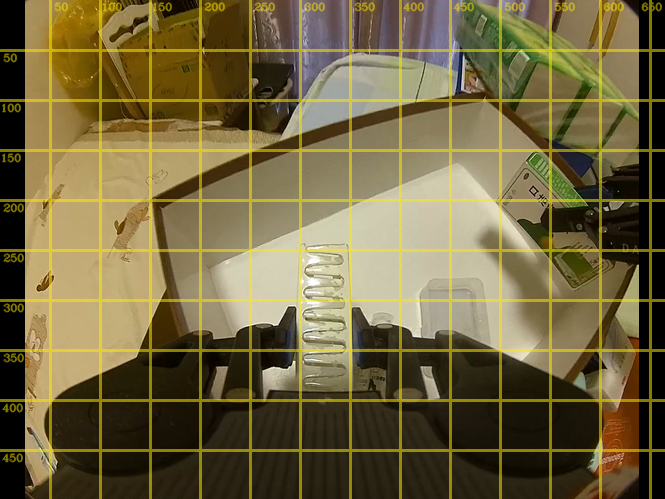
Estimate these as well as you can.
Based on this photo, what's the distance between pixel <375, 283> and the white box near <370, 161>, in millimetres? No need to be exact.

I get 115 millimetres.

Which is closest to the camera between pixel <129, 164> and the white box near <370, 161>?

Closer: the white box near <370, 161>

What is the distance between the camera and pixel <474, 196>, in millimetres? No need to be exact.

About 318 millimetres.

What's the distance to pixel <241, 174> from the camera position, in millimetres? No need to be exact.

200 millimetres, roughly.

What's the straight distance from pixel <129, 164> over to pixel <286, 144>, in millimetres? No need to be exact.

Straight line: 867 millimetres.

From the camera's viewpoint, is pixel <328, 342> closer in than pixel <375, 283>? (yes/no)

Yes

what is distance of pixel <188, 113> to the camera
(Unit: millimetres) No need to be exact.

Depth: 886 millimetres.

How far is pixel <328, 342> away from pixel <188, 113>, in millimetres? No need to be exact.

roughly 1053 millimetres

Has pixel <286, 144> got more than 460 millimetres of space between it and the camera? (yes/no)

No

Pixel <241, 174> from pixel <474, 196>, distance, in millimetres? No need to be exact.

Somewhere around 274 millimetres.

